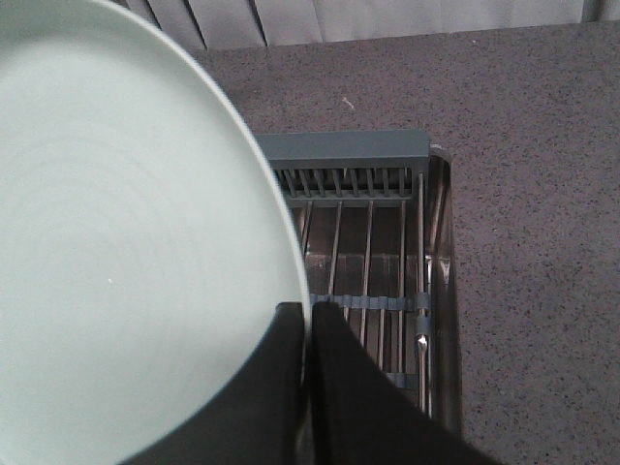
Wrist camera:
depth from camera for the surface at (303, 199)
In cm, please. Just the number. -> 54.3
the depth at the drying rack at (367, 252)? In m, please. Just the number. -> 0.480
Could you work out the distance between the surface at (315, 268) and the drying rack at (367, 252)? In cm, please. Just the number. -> 5.7
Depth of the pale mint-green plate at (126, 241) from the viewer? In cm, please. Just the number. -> 16.0
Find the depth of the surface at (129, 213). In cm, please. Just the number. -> 15.8
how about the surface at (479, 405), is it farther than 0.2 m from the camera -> Yep
